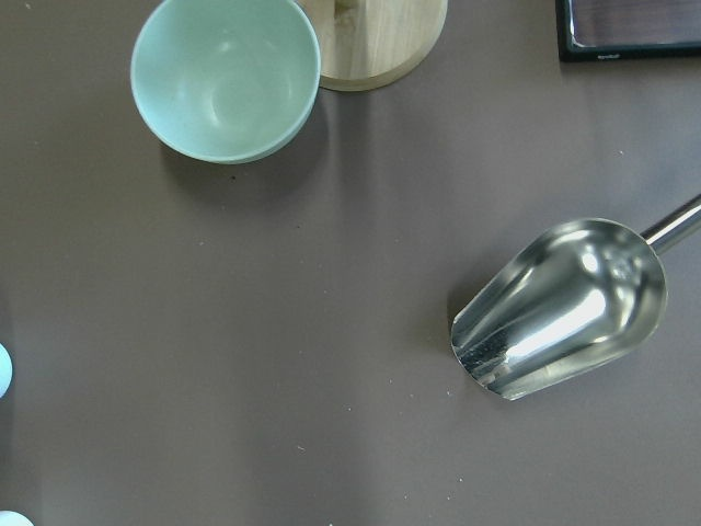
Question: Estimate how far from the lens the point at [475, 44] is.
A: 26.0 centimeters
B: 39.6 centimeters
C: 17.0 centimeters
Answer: B: 39.6 centimeters

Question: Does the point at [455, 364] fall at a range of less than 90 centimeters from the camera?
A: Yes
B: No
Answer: A: Yes

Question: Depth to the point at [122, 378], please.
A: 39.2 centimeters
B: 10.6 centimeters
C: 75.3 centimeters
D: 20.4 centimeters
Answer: A: 39.2 centimeters

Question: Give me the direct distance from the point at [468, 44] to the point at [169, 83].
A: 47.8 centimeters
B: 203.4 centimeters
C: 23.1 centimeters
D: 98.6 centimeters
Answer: C: 23.1 centimeters

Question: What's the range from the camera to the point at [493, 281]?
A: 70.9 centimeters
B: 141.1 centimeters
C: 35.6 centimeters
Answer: C: 35.6 centimeters

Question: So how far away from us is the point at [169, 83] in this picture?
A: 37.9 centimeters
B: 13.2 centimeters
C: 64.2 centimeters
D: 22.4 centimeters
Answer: A: 37.9 centimeters

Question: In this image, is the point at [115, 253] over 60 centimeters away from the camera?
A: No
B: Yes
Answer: A: No

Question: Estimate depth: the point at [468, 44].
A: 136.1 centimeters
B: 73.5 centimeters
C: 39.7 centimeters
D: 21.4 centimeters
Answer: C: 39.7 centimeters

